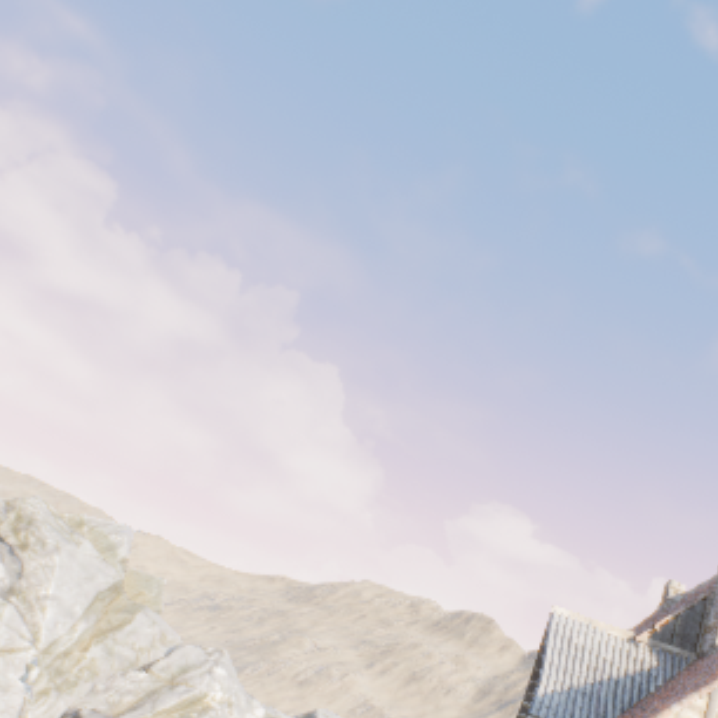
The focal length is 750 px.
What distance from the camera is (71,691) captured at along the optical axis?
1564 inches

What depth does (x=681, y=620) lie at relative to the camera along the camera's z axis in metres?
17.2

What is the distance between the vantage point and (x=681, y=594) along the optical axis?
852 inches

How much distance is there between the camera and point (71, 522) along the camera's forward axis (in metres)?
48.0

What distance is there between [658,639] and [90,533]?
128 ft

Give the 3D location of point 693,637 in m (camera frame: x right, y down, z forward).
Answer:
(8.50, 7.09, 17.02)

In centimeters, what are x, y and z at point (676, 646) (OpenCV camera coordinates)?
(803, 728, 1694)

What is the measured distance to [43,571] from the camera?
4278 centimetres

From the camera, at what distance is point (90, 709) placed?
39.0 metres

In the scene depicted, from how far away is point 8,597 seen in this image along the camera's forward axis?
134 feet

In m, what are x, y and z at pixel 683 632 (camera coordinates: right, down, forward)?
(8.26, 6.97, 17.09)

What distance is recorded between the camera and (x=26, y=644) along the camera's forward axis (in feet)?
129

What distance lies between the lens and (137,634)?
4500 centimetres
